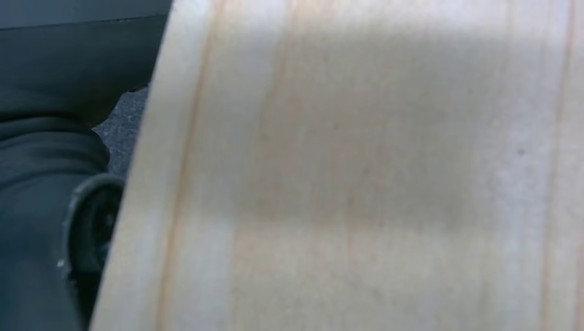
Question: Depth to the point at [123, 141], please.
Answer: Approximately 32.4 inches.

